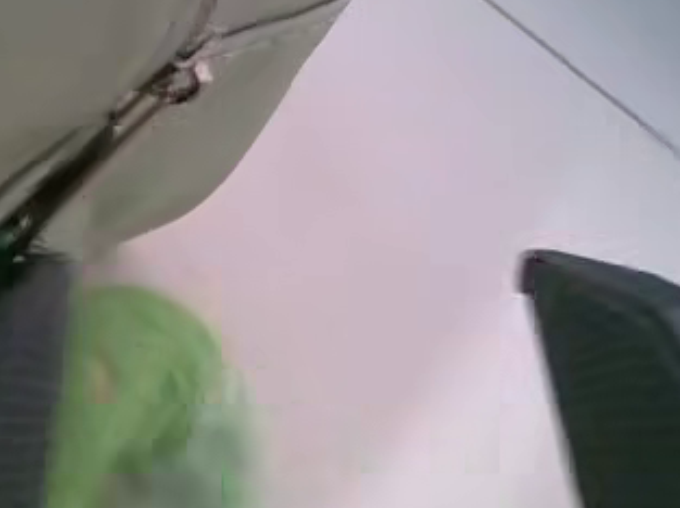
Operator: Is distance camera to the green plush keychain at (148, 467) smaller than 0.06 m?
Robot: Nope
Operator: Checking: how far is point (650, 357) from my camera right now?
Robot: The range from the camera to point (650, 357) is 0.078 m.
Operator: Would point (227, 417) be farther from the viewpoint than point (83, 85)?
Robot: Yep
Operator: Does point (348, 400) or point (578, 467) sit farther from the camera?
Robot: When point (348, 400) and point (578, 467) are compared by camera distance, the farther is point (348, 400).
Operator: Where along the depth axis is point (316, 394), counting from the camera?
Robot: Point (316, 394) has a depth from the camera of 0.160 m.
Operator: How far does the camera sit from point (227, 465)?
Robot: Measured from the camera, point (227, 465) is 0.147 m away.
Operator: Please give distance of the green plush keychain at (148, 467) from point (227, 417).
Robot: A string stretched from the green plush keychain at (148, 467) to point (227, 417) would measure 0.017 m.
